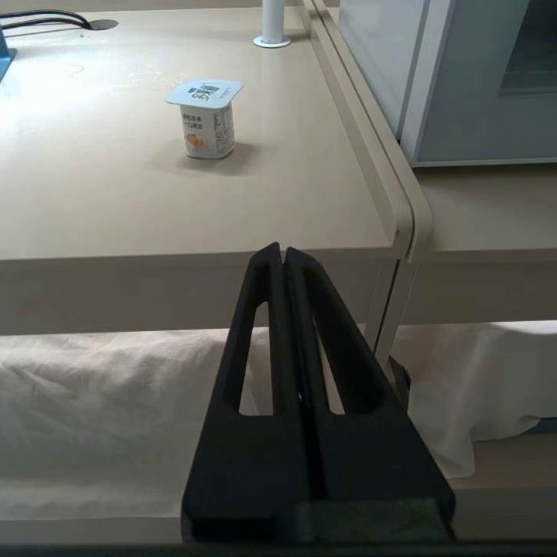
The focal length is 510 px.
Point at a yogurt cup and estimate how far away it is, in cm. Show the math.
Location: (203, 97)
Edges: (198, 158), (205, 78)
Size in the image = √((205 - 198)² + (158 - 78)²) = 80 px
Real size ≈ 7.7 cm
Distance from the camera = focal length · real size / size in the image = 510 · 7.7 / 80 = 49.1 cm
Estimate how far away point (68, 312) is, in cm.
44.9
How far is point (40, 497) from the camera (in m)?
0.764
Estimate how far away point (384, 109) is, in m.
0.552
